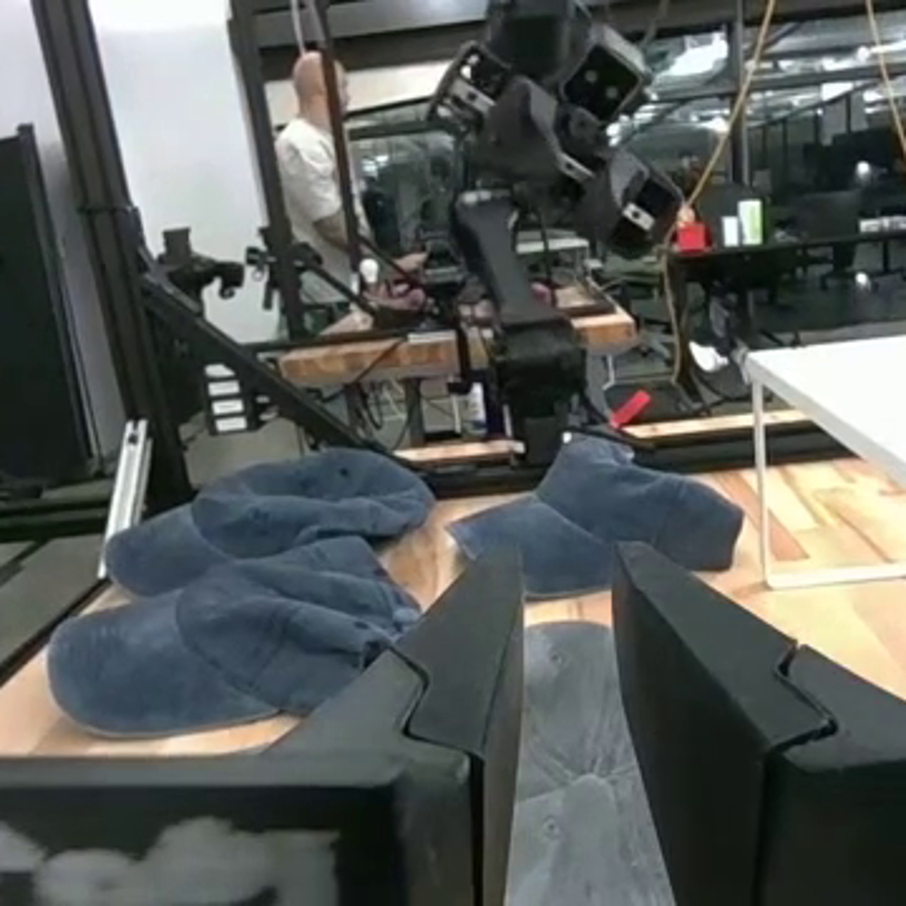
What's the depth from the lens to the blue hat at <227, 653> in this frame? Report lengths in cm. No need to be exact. approx. 46 cm
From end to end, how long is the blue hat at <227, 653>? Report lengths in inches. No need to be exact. approx. 8 in
